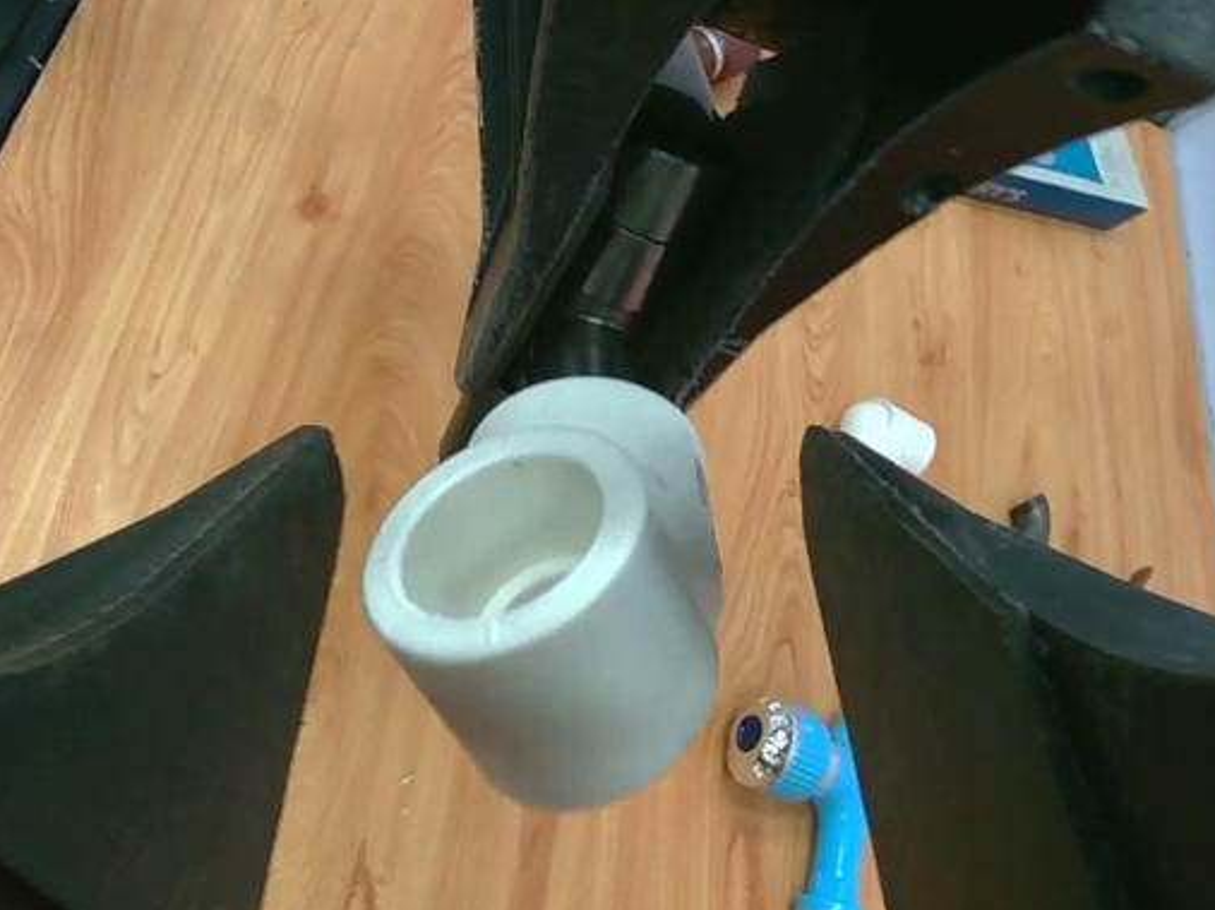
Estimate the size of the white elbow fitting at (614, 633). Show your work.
True span ~ 4.3 cm
Edges: (470, 445), (695, 739)
Span in the image = sqrt((695 - 470)**2 + (739 - 445)**2) = 370 px
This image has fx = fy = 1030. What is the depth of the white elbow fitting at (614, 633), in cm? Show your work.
Distance from the camera = focal length * true span / span in the image = 1030 * 4.3 / 370 = 12.0 cm
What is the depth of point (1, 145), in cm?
38.8
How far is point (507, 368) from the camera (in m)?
0.181
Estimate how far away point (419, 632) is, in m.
0.110
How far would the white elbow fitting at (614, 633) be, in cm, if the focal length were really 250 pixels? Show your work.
Distance from the camera = focal length * true span / span in the image = 250 * 4.3 / 370 = 2.9 cm
